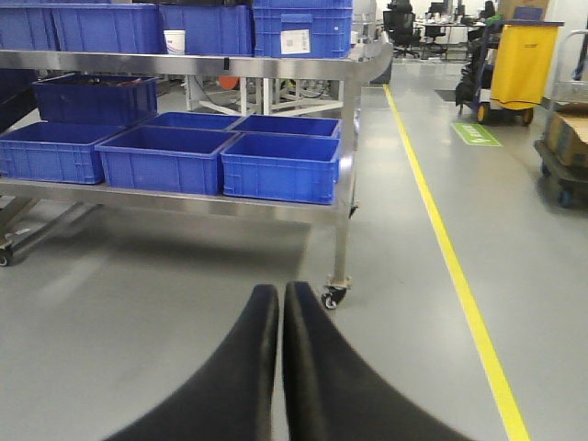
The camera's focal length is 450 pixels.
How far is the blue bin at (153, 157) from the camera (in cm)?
164.2
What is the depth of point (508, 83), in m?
4.031
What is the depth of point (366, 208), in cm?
250.1
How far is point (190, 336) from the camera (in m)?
1.524
